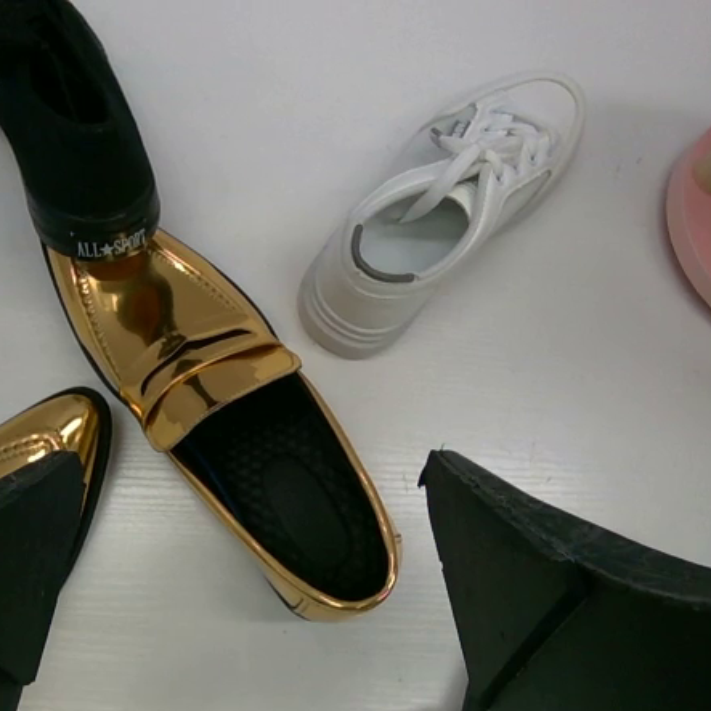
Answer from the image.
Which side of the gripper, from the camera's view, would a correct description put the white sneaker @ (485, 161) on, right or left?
Right

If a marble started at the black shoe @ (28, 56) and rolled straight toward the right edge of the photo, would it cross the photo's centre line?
Yes

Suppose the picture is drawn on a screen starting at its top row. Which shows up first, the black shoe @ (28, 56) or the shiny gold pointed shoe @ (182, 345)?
The black shoe

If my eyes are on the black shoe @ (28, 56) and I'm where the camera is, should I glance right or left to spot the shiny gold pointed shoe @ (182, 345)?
Right

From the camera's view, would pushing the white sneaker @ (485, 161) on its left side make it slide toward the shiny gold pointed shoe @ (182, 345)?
No

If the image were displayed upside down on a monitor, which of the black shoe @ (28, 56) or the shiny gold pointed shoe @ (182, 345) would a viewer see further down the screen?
The black shoe

